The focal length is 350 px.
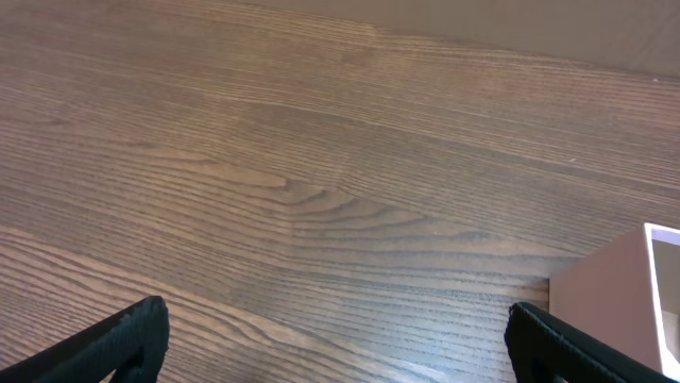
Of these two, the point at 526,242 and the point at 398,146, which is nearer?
the point at 526,242

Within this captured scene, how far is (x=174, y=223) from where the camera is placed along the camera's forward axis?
30.4cm

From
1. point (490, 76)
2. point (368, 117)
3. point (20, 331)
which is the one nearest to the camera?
point (20, 331)

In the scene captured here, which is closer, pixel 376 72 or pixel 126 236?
pixel 126 236

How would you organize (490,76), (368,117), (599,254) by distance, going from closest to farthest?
(599,254) < (368,117) < (490,76)

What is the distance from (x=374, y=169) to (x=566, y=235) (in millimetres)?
176

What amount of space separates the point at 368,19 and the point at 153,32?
0.921 ft

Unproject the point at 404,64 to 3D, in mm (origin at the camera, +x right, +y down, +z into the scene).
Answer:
(75, -152, 406)

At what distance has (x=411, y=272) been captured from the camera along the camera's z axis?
0.279m

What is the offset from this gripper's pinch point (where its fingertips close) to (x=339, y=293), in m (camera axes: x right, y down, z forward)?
(0.000, 0.045, 0.176)

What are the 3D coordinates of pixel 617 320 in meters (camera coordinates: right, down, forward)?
(0.150, 0.069, 0.185)

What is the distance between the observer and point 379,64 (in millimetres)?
407

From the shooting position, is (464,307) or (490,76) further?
(490,76)

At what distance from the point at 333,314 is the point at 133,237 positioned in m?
0.186

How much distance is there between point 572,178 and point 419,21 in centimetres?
24.9

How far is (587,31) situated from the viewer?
0.368 meters

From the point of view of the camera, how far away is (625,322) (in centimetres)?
17.9

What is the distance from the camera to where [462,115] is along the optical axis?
0.364 metres

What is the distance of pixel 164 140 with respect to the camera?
354mm

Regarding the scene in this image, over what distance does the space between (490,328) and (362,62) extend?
311 mm

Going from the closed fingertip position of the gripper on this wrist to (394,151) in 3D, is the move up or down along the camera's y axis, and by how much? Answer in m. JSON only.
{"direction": "up", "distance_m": 0.075}

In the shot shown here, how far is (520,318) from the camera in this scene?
0.293ft

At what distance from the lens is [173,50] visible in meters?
0.428

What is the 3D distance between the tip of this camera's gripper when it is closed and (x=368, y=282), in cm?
18.5

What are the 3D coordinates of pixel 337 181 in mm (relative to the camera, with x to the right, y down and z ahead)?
(-4, -11, 324)

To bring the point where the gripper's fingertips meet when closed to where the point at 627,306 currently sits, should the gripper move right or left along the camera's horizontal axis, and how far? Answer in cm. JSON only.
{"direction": "right", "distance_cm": 15.3}

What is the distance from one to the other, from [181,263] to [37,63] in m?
0.352
